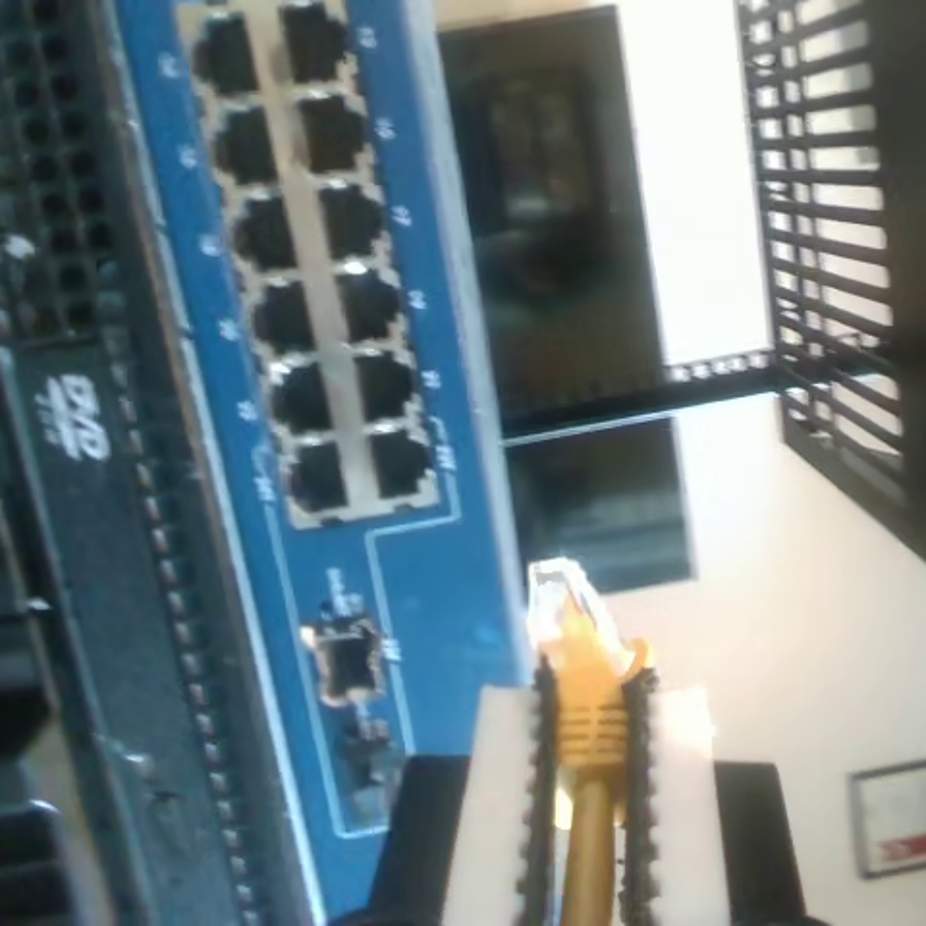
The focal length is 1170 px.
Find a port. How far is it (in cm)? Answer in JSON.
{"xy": [334, 136], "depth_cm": 19.3}
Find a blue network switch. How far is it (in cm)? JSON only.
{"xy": [296, 136], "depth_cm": 19.2}
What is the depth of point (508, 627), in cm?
21.7
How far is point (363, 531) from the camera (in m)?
0.21
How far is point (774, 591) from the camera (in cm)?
427.8
